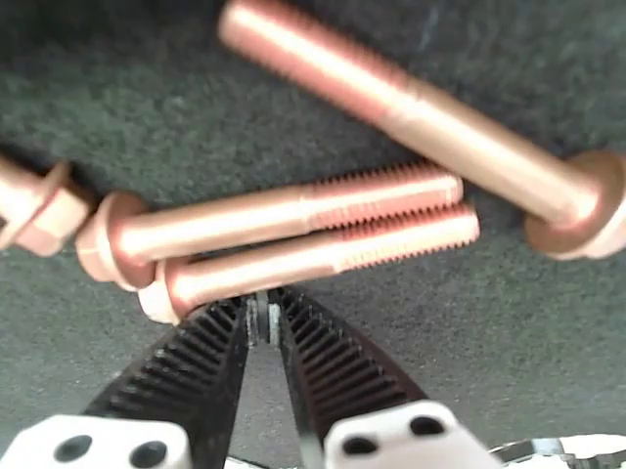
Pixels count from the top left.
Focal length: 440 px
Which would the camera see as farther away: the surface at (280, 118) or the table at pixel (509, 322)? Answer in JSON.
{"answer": "table at pixel (509, 322)"}
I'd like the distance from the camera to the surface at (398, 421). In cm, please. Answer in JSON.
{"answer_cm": 8}
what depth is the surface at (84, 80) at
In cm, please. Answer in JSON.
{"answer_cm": 9}
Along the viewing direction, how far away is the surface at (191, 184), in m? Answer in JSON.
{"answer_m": 0.10}
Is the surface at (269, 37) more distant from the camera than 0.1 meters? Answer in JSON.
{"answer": false}
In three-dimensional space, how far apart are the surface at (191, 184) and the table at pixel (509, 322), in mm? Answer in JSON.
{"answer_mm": 107}
